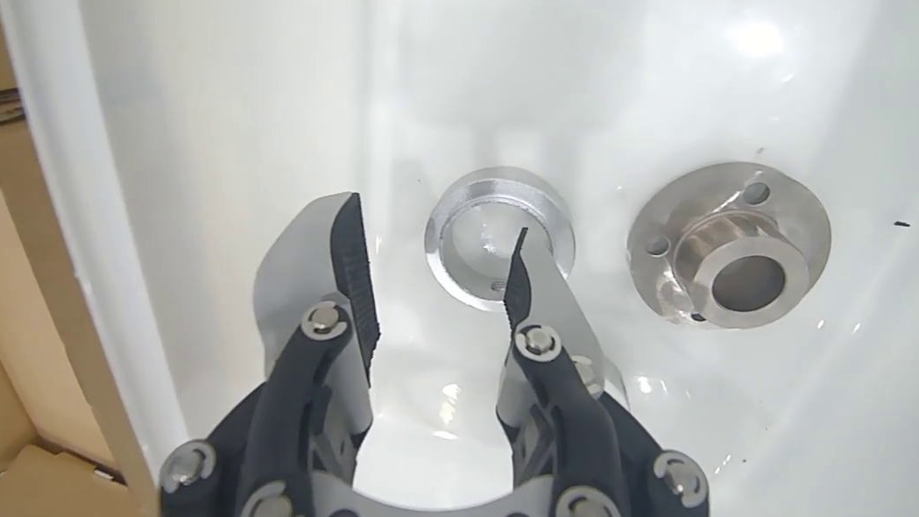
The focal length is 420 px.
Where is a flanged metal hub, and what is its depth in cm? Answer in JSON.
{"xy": [730, 244], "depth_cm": 11.4}
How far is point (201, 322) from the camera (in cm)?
20.3
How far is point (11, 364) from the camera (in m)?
0.287
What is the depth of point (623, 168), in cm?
13.1
